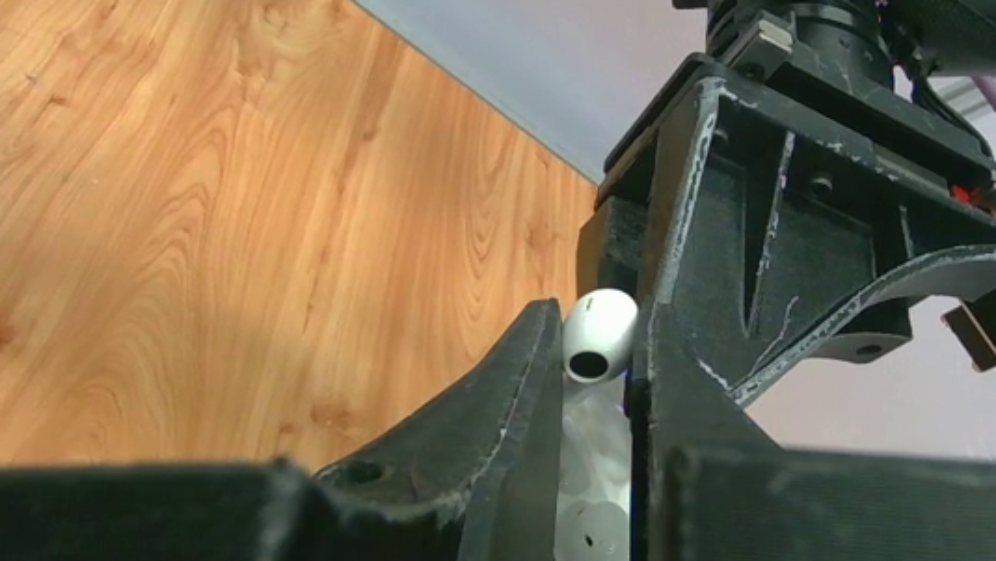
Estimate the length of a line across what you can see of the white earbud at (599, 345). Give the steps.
Real span: about 1.5 cm
Opposite edges: (599, 291), (599, 381)
Apparent span = 381 - 291 = 90 px
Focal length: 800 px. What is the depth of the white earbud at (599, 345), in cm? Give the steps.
Distance = focal length * real span / apparent span = 800 * 1.5 / 90 = 13.3 cm
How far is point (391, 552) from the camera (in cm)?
4.6
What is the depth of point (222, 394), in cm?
41.7
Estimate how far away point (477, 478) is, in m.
0.071
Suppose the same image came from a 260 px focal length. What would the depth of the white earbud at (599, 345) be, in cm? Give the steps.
Distance = focal length * real span / apparent span = 260 * 1.5 / 90 = 4.3 cm
